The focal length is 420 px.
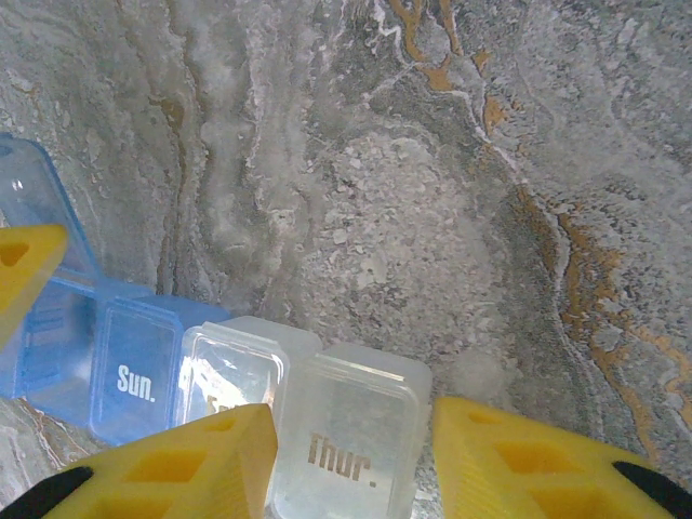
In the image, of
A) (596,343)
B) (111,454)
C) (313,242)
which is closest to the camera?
(111,454)

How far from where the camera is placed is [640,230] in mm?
87

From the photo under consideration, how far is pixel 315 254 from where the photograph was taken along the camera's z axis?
113mm

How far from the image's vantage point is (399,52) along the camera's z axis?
0.103 meters

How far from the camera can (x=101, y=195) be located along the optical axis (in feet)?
0.455

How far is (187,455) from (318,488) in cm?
3.7

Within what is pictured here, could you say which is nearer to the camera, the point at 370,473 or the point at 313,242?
the point at 370,473

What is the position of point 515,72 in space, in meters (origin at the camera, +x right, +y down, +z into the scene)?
(0.038, -0.042, 0.094)

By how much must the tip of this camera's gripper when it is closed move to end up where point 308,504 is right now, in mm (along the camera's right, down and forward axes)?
(-10, 21, 3)

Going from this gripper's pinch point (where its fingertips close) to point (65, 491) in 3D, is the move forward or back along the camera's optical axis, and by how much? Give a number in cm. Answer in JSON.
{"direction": "back", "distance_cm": 3.5}

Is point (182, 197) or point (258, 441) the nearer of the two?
point (258, 441)

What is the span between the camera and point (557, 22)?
9.0 cm

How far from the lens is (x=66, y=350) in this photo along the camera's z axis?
0.123m

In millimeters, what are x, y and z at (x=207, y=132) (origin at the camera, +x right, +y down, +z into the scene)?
(-41, -37, 123)

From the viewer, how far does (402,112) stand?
0.103 metres

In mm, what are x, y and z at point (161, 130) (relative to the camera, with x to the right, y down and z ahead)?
(-57, -40, 129)

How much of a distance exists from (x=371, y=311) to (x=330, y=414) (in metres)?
0.028

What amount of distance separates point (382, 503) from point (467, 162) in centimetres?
7.8

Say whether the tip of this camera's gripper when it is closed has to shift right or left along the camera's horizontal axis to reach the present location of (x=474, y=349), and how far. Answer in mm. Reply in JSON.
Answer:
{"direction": "right", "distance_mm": 29}

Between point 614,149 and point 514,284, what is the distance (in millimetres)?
35

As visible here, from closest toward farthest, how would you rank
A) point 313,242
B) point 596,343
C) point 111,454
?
point 111,454 < point 596,343 < point 313,242

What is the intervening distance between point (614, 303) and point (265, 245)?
86mm

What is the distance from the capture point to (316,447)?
0.311ft

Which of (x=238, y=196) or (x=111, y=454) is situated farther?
(x=238, y=196)

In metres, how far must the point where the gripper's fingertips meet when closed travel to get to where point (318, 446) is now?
0.010

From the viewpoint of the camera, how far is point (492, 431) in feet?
0.241
